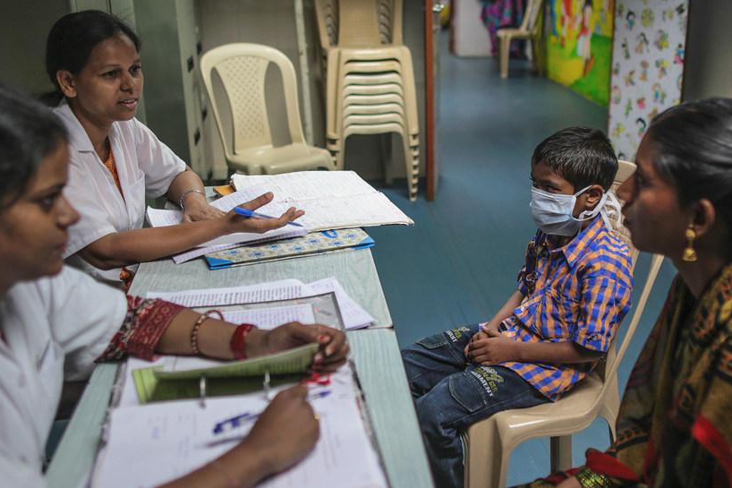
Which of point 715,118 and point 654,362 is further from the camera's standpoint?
point 654,362

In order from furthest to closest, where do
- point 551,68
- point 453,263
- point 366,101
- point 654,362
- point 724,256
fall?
point 551,68, point 366,101, point 453,263, point 654,362, point 724,256

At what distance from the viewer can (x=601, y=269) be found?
1.65 metres

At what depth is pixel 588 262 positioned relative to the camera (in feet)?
5.49

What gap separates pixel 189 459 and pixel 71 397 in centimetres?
82

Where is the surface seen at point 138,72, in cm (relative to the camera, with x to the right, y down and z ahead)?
(-63, -47, 208)

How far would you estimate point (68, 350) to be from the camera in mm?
1263

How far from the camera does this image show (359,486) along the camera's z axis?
93 centimetres

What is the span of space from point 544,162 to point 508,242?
234 centimetres

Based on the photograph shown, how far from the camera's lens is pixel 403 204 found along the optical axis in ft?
15.7

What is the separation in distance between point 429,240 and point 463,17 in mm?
6950

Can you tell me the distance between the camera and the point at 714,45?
438 cm

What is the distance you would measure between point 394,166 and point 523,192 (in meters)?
0.92

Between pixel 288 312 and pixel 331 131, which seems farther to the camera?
pixel 331 131

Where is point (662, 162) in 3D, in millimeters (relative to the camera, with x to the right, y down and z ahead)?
(437, -120, 1112)

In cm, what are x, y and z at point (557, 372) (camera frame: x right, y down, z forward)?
(44, 29, 171)

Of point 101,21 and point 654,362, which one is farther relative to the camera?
point 101,21

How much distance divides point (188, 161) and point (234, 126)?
0.48m

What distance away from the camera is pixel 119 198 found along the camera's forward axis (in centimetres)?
204

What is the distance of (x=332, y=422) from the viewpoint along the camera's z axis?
3.51 ft

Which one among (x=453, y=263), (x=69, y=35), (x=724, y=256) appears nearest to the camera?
(x=724, y=256)

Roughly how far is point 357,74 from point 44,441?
12.2 ft

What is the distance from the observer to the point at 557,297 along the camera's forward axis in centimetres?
173
